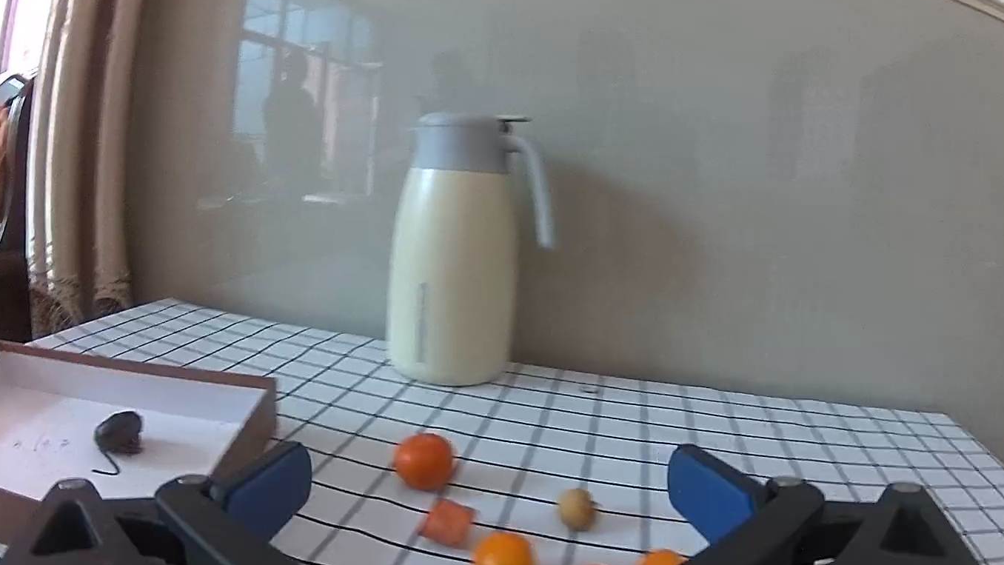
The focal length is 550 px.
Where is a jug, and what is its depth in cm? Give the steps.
Position in the image: (454, 259)
Endpoints: (458, 386), (487, 115)
Size in the image = sqrt((487 - 458)^2 + (386 - 115)^2) = 273 px
Actual size: about 27.6 cm
Depth = focal length * actual size / size in the image = 550 * 27.6 / 273 = 55.6 cm
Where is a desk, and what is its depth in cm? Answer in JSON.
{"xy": [728, 429], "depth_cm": 51.0}
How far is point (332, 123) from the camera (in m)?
0.682
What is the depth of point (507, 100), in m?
0.622
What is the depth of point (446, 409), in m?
0.519
